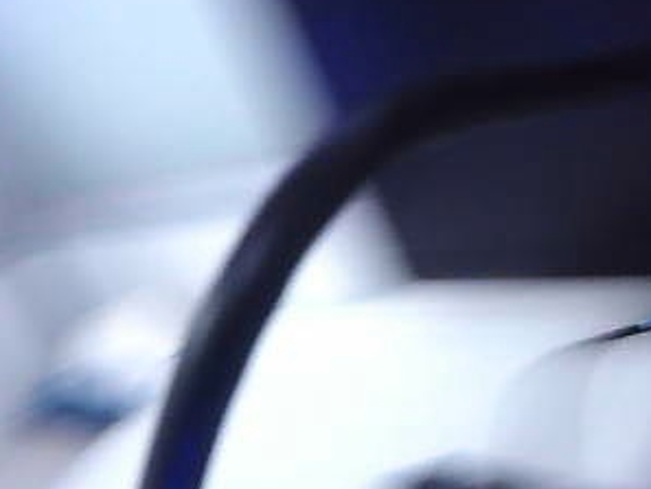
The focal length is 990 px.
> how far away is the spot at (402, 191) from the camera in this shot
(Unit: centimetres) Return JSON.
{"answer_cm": 42.2}
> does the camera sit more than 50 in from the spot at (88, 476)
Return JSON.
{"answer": false}
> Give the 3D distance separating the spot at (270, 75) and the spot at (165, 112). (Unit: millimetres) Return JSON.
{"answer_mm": 108}
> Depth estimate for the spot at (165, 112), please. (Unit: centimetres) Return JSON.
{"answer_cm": 65.5}
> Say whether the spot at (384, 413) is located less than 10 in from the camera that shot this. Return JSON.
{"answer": false}
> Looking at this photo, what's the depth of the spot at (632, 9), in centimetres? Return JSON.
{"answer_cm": 31.1}
